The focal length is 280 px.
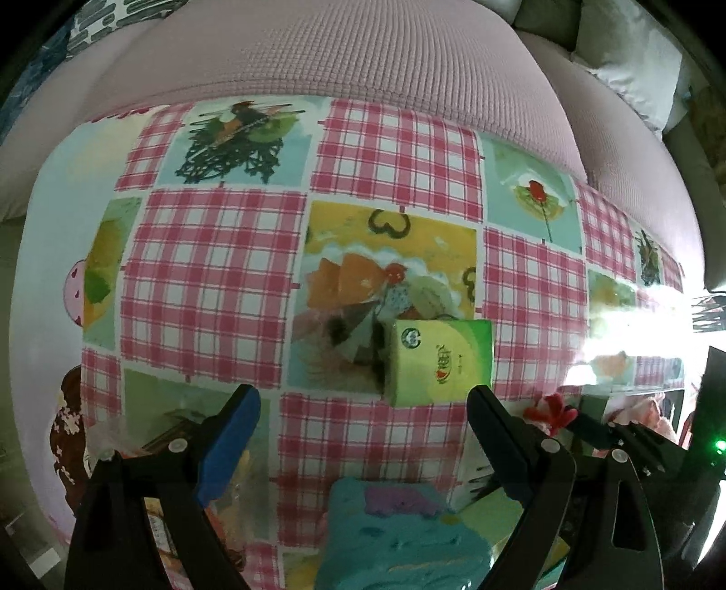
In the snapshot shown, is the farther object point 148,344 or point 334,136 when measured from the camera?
point 334,136

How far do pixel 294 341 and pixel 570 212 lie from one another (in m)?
0.265

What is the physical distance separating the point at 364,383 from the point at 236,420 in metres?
0.086

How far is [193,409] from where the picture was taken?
0.480ft

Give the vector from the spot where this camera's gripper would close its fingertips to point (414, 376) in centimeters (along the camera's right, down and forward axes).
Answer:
(2.8, -0.1, 1.0)

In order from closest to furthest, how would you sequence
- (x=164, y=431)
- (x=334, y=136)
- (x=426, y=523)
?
(x=426, y=523) → (x=164, y=431) → (x=334, y=136)

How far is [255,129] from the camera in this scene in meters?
0.163

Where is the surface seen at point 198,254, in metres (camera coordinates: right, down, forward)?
(-0.102, -0.036, 0.151)

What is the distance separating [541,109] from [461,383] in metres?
0.350

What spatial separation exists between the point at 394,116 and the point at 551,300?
190mm

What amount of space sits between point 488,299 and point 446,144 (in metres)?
0.124

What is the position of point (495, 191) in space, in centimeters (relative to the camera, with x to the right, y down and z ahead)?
(10.4, -9.4, 18.5)

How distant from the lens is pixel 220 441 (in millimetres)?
76

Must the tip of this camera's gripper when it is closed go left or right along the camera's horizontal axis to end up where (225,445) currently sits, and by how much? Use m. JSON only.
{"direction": "left", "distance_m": 0.046}

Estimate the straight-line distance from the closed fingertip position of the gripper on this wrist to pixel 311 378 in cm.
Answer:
3.9

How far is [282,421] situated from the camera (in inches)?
6.06

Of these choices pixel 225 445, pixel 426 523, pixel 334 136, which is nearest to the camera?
pixel 225 445

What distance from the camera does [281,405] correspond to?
0.507ft

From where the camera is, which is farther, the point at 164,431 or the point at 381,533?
the point at 164,431

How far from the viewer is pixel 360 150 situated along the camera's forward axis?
0.172 metres

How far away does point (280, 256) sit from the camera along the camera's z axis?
159 millimetres

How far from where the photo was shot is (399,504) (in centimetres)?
12.0

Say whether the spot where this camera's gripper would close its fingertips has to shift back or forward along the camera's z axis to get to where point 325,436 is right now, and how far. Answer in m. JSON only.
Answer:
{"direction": "forward", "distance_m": 0.026}

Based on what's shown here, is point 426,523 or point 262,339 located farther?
point 262,339

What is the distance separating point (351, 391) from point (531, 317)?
0.462 ft

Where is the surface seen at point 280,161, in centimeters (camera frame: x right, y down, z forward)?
(-5.5, -10.2, 16.3)

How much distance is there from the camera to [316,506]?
0.151m
